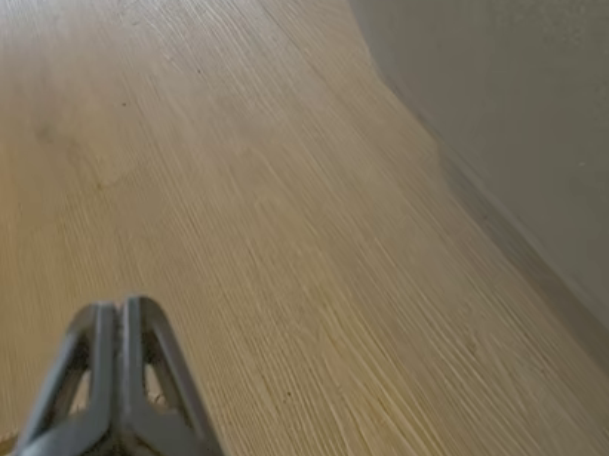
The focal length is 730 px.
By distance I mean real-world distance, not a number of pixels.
Point <30, 196> to point <291, 169>, how far? Use a full sentence. -> Point <30, 196> and point <291, 169> are 323 mm apart.
Point <406, 219> is it farther from camera than point <30, 196>? -> No.
What's the range from the camera to point <291, 169>? Use a full sentence. -> Point <291, 169> is at a depth of 694 mm.
What distance is point <288, 22> from the camera at? Use a full sentence. -> In camera coordinates, point <288, 22> has a depth of 806 mm.
Does point <67, 133> sit beyond the 1500 mm mark from the camera? -> No.
How much distance separates the camera from point <581, 194>? Use a full sentence. -> In this image, the depth of point <581, 194> is roughly 326 mm.
How far back from the lens is point <375, 131>? Use a full sentence. -> Along the camera's viewing axis, point <375, 131> is 684 mm out.
